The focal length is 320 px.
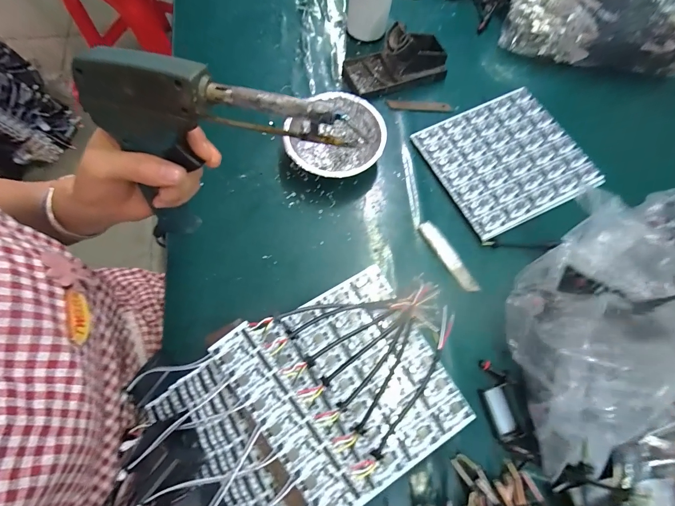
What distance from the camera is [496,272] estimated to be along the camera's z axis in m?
0.400

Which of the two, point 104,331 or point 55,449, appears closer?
point 55,449

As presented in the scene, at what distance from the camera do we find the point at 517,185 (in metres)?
0.430

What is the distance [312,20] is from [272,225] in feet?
1.243

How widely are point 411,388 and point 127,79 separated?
33.1 cm

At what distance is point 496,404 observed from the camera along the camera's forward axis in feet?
1.145

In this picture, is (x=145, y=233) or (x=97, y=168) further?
(x=145, y=233)

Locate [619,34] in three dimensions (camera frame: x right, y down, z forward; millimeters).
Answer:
(399, -310, 456)

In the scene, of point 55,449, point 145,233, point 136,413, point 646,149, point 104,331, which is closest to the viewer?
point 55,449

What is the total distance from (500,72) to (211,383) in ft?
2.042

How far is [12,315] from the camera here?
0.194m

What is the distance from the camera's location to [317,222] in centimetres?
41.6

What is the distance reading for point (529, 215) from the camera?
418 mm

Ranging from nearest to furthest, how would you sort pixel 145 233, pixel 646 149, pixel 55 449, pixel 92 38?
pixel 55 449 → pixel 646 149 → pixel 145 233 → pixel 92 38

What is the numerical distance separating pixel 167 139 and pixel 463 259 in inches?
13.39

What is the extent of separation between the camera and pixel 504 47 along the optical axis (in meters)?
0.512

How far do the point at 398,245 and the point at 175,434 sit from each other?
30.9 cm

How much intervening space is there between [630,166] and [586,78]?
169 mm

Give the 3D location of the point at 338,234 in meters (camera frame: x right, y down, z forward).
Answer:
(0.002, -0.023, 0.411)

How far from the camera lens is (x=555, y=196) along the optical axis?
1.398ft

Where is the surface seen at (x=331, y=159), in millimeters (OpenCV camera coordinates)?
(-8, -128, 444)

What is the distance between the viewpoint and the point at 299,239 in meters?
0.407

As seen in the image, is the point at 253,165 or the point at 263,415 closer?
the point at 263,415
